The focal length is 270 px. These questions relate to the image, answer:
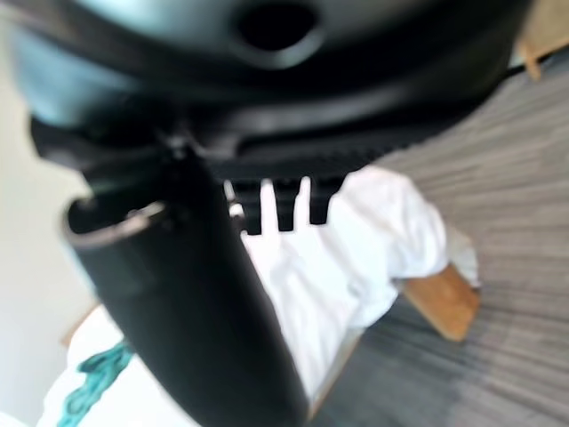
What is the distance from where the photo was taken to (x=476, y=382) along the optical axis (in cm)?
66.5

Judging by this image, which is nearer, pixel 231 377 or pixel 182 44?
pixel 182 44

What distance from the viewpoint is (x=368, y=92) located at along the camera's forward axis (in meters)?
0.05

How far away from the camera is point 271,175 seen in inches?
2.77

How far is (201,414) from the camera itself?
0.292 feet

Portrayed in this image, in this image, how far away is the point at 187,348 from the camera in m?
0.07

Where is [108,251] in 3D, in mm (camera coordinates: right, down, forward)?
(-40, 7, 61)

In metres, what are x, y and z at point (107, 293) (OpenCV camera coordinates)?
(-0.043, 0.017, 0.065)

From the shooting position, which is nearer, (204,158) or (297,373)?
(204,158)

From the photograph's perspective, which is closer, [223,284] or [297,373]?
[223,284]

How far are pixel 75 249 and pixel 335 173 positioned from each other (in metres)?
0.07

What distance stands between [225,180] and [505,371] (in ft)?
2.85

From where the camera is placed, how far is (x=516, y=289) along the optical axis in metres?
0.74

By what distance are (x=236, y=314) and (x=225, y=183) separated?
4.1cm

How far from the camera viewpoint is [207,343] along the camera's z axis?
0.08 m

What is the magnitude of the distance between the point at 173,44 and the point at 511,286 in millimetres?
1001

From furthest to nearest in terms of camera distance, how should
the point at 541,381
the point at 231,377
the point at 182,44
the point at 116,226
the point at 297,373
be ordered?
1. the point at 541,381
2. the point at 297,373
3. the point at 231,377
4. the point at 116,226
5. the point at 182,44

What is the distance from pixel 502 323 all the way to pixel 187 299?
918 millimetres

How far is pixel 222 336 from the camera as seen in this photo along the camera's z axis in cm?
7.7

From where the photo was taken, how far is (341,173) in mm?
79

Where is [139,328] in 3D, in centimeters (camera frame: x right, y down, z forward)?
(-3.8, 2.8, 7.0)

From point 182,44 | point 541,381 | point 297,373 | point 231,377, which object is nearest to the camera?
point 182,44
